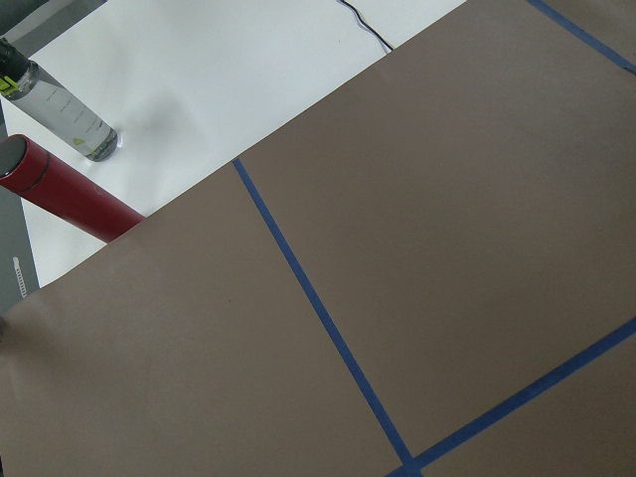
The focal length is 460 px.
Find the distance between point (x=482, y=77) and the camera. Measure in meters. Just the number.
0.523

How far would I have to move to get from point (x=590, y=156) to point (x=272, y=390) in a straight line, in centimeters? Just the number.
38.6

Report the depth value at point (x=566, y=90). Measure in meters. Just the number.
0.484

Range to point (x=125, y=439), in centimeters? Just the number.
48.2

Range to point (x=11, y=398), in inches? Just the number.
21.5

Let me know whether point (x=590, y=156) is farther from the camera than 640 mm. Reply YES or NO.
NO

